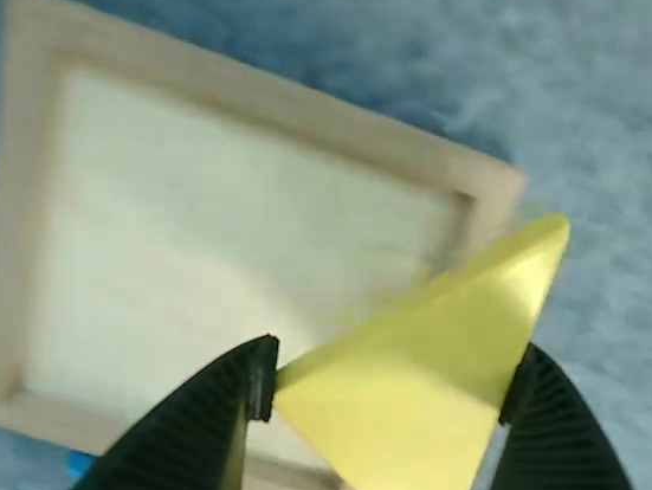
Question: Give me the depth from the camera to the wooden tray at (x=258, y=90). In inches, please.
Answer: Approx. 4.8 in

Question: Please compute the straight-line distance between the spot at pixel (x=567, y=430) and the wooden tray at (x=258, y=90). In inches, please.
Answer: Approx. 3.7 in

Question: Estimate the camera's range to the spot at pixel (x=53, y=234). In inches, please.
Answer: Approx. 5.6 in

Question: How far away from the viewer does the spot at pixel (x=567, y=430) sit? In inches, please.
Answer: Approx. 3.6 in

